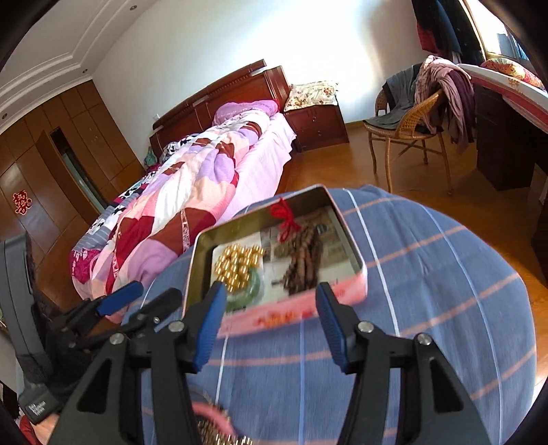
1. 60 cm — is the red knot near (285, 215) closer than that to the camera? Reply YES or NO.
YES
2. In terms of distance to the camera, which is greater: the open pink-sided metal tin near (294, 315) or point (238, 292)?
point (238, 292)
3. How far is the blue checked cloth near (428, 307) away from the open pink-sided metal tin near (294, 315)?
13.4 cm
4. If I'm looking through this camera, how far away is the blue checked cloth near (428, 307)?
14.4 cm
